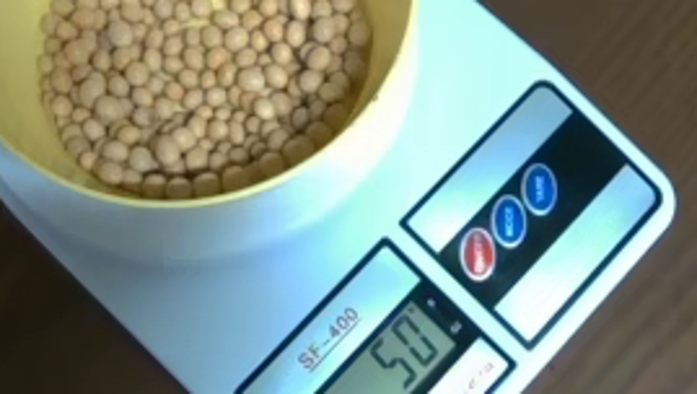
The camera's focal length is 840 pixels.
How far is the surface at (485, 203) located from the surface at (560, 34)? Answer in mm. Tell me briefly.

It's about 79 mm.

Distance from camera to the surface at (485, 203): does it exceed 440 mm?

Nope

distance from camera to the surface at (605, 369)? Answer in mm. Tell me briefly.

Close to 270 mm.

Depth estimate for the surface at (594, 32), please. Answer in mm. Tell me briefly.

That's 305 mm.

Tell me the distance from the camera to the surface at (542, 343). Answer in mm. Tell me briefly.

The surface at (542, 343) sits about 257 mm away.

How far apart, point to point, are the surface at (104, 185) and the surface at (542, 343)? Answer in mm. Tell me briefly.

~138 mm

